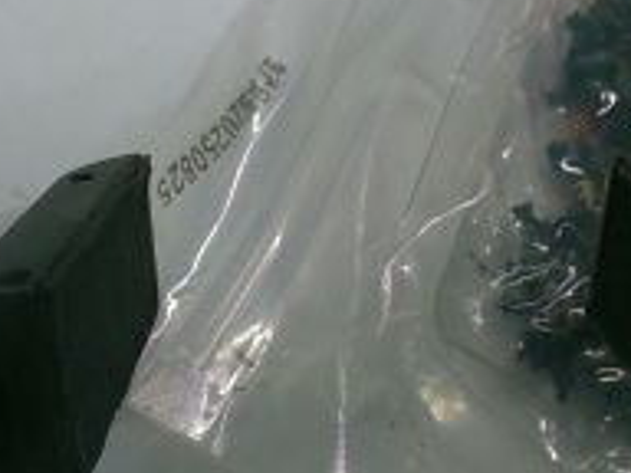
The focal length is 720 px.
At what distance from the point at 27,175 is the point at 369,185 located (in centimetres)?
5.6

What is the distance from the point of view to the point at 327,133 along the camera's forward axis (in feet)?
0.408

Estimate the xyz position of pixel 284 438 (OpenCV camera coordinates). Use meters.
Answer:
(-0.005, 0.030, 0.107)

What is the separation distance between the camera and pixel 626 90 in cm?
13.5

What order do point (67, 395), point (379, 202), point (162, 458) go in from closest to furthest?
point (67, 395)
point (162, 458)
point (379, 202)

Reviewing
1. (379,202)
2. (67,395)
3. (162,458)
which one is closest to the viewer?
(67,395)

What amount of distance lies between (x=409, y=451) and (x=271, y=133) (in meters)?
0.058

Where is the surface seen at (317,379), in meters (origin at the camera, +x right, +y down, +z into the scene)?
(0.000, 0.022, 0.112)

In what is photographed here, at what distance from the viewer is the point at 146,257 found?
0.098 m

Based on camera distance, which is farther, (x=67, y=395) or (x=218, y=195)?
(x=218, y=195)

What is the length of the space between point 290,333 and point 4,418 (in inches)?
2.02

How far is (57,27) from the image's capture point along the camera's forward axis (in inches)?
5.11

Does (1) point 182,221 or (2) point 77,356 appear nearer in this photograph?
(2) point 77,356

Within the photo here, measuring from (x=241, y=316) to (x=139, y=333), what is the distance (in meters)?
0.020

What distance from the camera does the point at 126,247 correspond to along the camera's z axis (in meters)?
0.090

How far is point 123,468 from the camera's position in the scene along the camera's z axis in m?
0.100

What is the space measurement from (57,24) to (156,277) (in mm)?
53

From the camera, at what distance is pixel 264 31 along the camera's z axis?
13.9cm

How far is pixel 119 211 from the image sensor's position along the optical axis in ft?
0.287

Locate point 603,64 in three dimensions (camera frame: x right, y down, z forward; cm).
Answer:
(5.6, -3.4, 13.9)

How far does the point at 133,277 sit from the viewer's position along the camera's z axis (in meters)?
0.092

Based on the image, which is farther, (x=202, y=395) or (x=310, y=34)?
(x=310, y=34)
